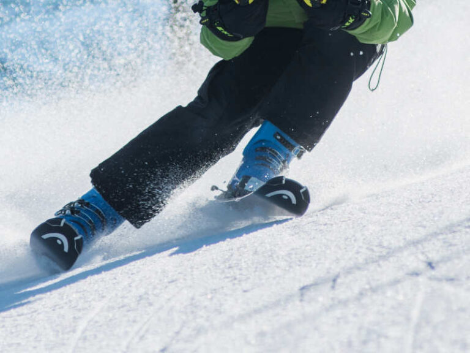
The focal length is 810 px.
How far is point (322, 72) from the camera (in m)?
1.944
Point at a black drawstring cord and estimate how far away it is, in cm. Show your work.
Pixel: (380, 59)
Opposite edges: (371, 91), (386, 44)
Span in pixels = sqrt((386 - 371)^2 + (91 - 44)^2) = 49 px
Physical span: about 13.7 cm
Depth = focal length * physical span / span in pixels = 810 * 13.7 / 49 = 226.5 cm
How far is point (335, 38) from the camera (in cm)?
196.2
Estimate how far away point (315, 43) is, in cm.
196.8
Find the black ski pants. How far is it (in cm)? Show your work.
Pixel: (232, 110)
Opposite edges: (103, 196), (369, 44)
Span in pixels = sqrt((369 - 103)^2 + (196 - 44)^2) = 306 px
Physical span: about 75.2 cm
Depth = focal length * physical span / span in pixels = 810 * 75.2 / 306 = 199.1 cm
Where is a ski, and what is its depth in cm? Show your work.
Pixel: (274, 197)
Opposite edges: (218, 198), (309, 197)
Span in pixels = sqrt((309 - 218)^2 + (198 - 197)^2) = 91 px
Physical span: about 21.2 cm
Depth = focal length * physical span / span in pixels = 810 * 21.2 / 91 = 188.7 cm
